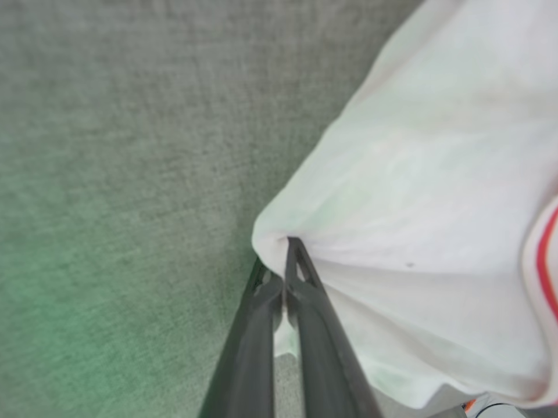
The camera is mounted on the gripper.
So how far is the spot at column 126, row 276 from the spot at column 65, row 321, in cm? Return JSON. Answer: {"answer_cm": 1.9}
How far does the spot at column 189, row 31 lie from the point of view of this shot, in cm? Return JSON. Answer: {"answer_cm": 4.7}
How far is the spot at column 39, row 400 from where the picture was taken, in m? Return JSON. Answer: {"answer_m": 0.077}
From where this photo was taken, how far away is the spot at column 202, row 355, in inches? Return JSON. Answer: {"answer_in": 3.5}
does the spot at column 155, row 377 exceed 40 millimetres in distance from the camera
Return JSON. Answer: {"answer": true}
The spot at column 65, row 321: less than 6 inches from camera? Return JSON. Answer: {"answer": true}
